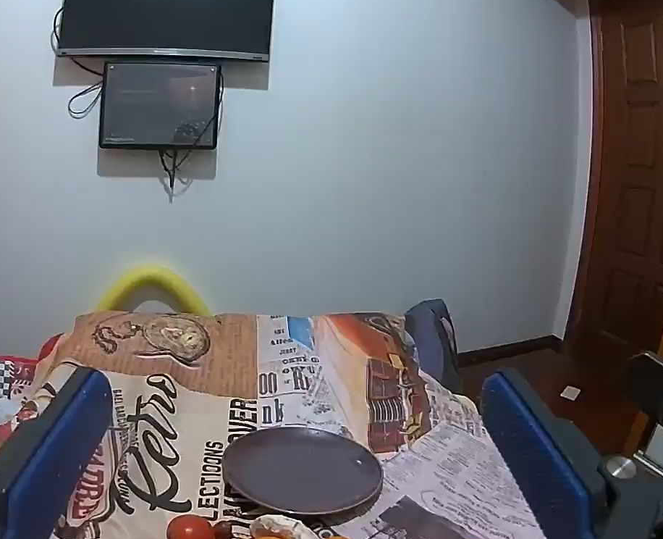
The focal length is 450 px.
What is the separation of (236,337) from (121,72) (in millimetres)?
967

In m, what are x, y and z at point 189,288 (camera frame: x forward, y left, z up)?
(1.523, 0.499, -0.071)

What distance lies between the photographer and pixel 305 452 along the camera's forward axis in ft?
1.82

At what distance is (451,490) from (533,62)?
204.4 cm

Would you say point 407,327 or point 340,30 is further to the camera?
point 407,327

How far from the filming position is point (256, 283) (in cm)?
161.7

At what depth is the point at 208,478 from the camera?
1.557ft

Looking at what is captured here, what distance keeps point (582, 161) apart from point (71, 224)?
2.39 metres

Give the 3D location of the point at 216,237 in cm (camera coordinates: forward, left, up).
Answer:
(152.4, 40.1, 10.9)

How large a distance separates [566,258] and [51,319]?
246.4 cm

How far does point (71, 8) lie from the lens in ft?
3.54

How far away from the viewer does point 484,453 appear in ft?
1.85

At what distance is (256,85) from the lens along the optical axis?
1442 mm

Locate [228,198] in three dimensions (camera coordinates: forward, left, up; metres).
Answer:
(1.505, 0.357, 0.244)

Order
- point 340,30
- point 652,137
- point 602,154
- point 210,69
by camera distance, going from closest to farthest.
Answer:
point 210,69, point 340,30, point 652,137, point 602,154

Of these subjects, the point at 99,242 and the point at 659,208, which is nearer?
the point at 99,242

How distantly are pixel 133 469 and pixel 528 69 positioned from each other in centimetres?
218.8

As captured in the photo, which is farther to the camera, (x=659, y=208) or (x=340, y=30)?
(x=659, y=208)

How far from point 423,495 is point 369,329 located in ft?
1.45

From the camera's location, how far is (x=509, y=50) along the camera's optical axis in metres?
1.78

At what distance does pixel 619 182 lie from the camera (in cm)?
185.3

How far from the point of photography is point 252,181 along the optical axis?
1.52 m

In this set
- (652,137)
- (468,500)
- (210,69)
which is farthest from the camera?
(652,137)
